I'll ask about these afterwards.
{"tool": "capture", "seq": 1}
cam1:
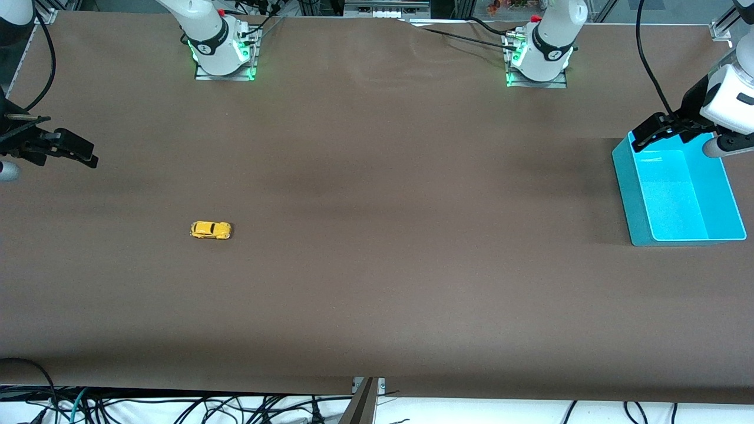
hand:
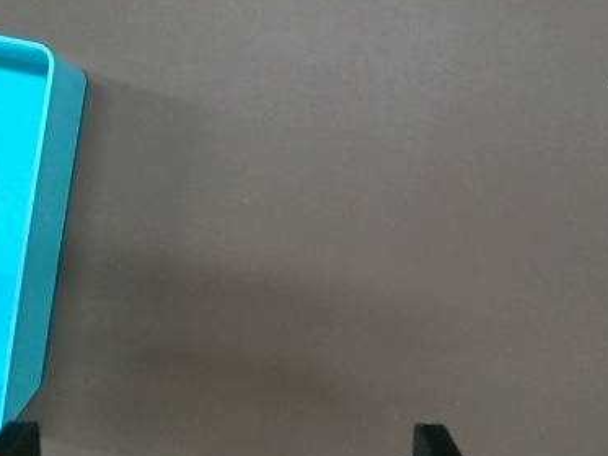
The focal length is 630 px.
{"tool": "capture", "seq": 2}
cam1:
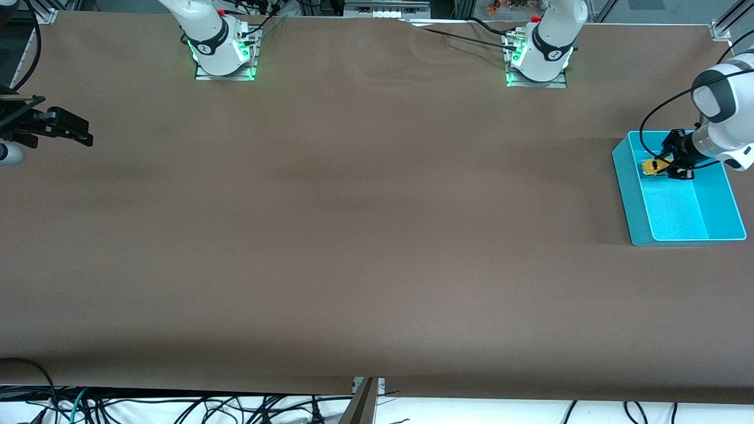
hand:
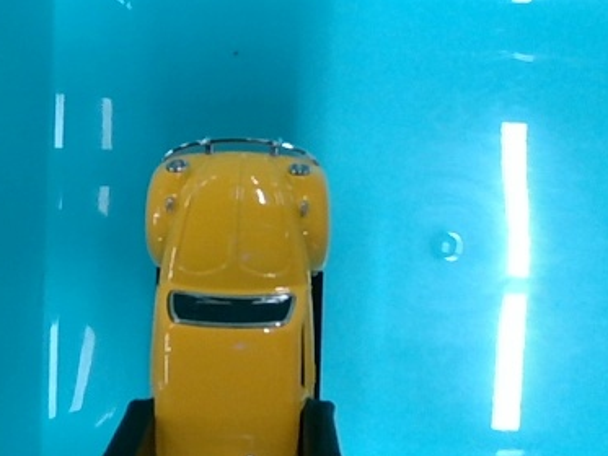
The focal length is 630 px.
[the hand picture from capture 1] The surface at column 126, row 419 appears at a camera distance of 58.9 cm.
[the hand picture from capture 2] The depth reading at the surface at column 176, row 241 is 14.8 cm.
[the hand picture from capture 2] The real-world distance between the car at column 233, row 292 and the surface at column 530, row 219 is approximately 12.4 cm.
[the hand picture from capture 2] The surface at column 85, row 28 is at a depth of 22.6 cm.
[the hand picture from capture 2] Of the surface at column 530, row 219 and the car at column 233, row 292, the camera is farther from the surface at column 530, row 219.
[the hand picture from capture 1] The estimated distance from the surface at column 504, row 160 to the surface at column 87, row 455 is 46.9 cm.
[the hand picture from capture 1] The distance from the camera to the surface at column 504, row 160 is 55.9 cm.
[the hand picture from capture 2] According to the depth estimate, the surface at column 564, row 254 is 22.5 cm from the camera.
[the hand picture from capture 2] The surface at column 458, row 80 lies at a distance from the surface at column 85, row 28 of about 13.7 cm.
